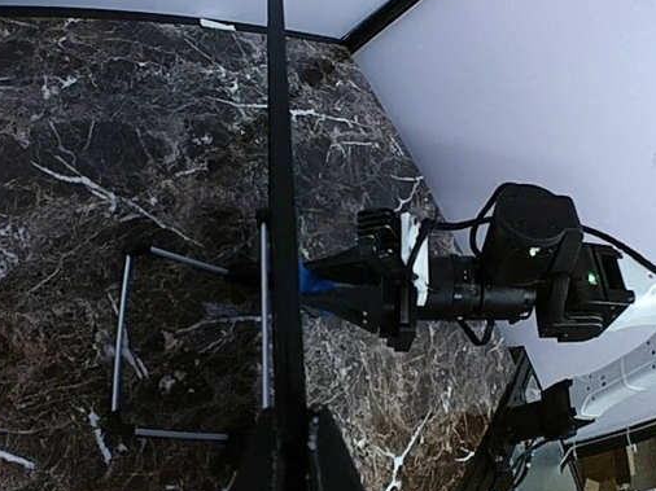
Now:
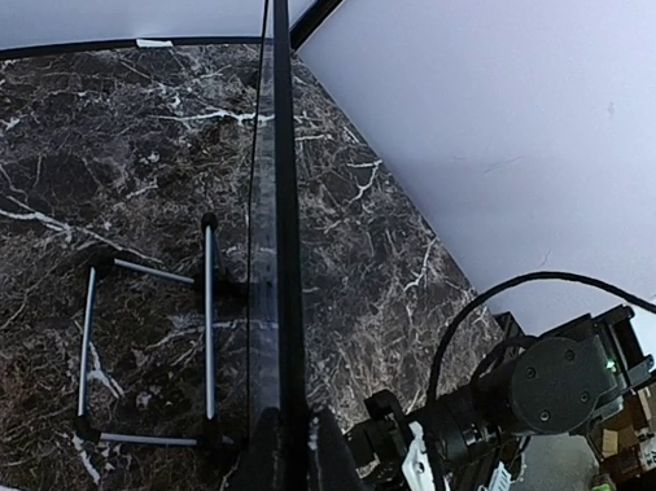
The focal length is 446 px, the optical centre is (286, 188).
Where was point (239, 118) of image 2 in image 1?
[293, 113]
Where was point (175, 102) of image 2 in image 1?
[233, 87]
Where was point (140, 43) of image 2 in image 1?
[204, 23]
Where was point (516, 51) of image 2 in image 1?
[571, 88]
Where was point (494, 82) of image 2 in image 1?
[545, 116]
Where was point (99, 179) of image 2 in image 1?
[150, 152]
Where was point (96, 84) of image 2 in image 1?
[157, 57]
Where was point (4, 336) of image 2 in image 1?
[33, 299]
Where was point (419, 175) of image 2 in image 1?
[456, 197]
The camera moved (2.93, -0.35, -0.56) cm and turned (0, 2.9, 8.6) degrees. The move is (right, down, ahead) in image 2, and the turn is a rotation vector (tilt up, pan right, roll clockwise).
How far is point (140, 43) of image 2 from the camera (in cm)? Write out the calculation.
In image 1: (204, 23)
Lens distortion: too large to triangulate
Depth by eye ≈ 57.6 cm
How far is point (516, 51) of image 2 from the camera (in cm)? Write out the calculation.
In image 1: (571, 88)
Lens distortion: too large to triangulate
Depth by eye ≈ 69.3 cm
